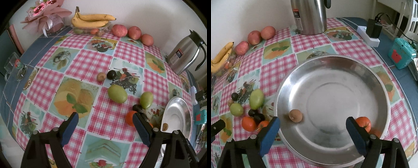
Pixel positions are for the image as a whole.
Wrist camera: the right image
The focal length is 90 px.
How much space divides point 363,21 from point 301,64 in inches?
20.14

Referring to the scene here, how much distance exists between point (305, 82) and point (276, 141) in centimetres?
15.6

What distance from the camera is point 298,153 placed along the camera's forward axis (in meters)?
0.119

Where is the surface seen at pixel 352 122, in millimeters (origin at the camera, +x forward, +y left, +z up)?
(91, -43, -42)

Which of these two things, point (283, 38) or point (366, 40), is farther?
point (283, 38)

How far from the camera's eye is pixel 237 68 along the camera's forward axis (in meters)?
0.304

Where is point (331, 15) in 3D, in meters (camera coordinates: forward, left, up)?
(0.410, -0.097, 0.388)

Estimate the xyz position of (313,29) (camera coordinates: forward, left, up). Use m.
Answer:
(0.314, 0.002, 0.214)

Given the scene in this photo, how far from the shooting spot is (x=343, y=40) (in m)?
0.295

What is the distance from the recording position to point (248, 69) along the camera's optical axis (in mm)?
284

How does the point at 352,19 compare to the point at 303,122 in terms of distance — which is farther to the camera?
the point at 352,19

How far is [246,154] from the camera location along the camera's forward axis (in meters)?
0.136

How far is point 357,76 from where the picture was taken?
0.683 ft

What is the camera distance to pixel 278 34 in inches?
15.00

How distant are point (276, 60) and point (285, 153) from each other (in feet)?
0.885

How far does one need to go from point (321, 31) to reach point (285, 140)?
376 mm

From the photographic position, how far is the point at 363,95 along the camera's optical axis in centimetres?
18.9

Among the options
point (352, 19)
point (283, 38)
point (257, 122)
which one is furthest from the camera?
point (352, 19)

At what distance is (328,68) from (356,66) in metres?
0.069

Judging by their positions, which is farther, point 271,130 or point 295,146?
point 295,146

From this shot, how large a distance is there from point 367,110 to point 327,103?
3.64 inches

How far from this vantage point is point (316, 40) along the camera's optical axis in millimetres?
306

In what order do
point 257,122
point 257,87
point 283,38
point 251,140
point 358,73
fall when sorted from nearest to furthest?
point 251,140, point 257,122, point 358,73, point 257,87, point 283,38
